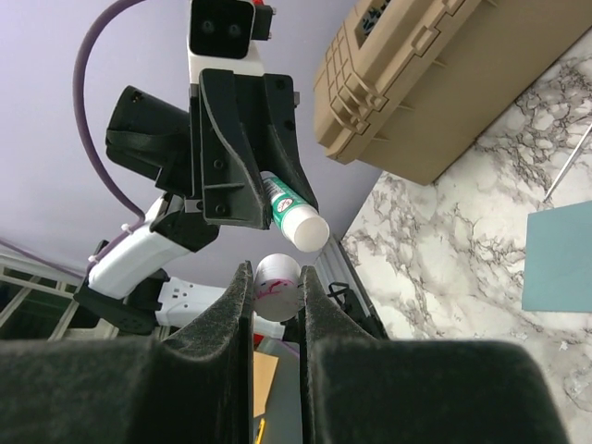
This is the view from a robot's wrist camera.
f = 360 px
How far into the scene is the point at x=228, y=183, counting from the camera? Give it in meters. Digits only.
0.235
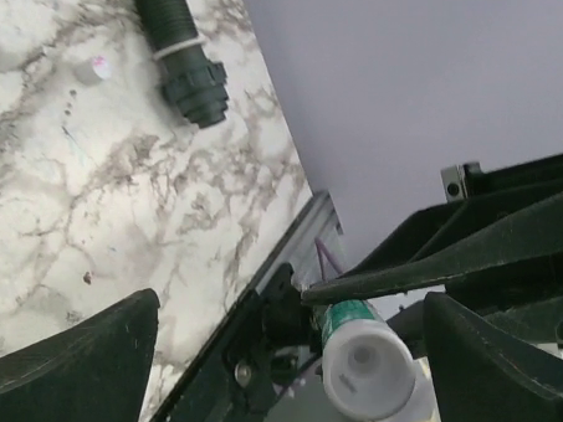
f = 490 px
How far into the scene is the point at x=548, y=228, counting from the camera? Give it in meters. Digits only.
0.146
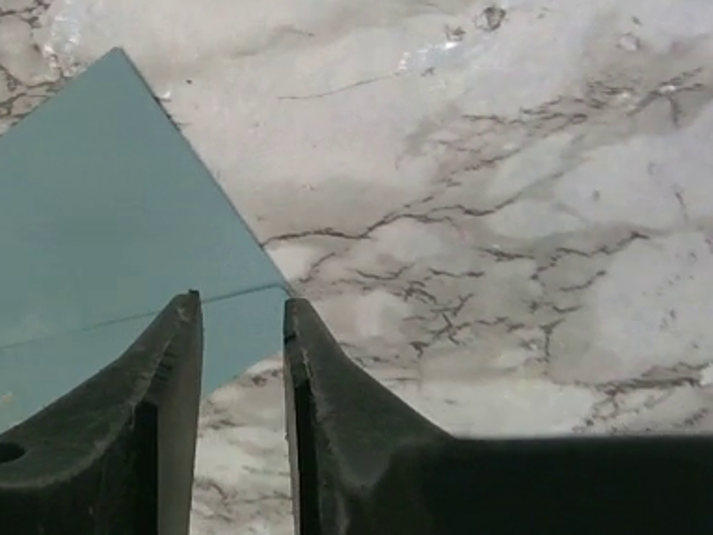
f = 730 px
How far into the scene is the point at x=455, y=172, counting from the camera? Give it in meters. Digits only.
0.235
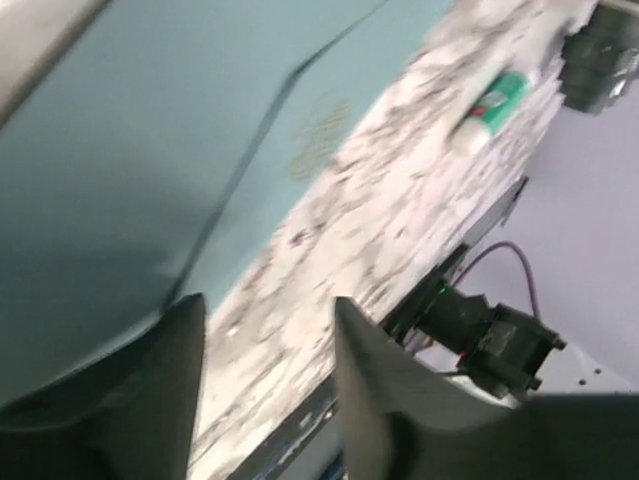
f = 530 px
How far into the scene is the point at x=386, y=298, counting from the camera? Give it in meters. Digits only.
0.445
